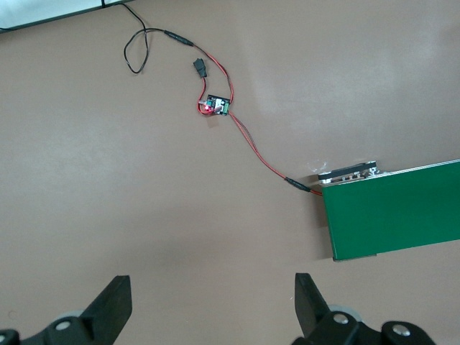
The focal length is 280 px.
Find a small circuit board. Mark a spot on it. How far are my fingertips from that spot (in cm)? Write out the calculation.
Where the fingertips would meet: at (214, 280), depth: about 16.4 cm
Small circuit board: at (218, 103), depth: about 59.0 cm
Forward = object depth - fingertip depth = 59.0 - 16.4 = 42.6 cm
Right of the fingertips: about -2.0 cm
Down from the fingertips: about -21.4 cm
Total distance = sqrt(forward^2 + right^2 + down^2) = sqrt(42.6^2 + (-2.0)^2 + (-21.4)^2) = 47.7 cm
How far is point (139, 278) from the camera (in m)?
0.653
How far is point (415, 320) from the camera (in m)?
0.619
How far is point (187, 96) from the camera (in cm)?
60.3
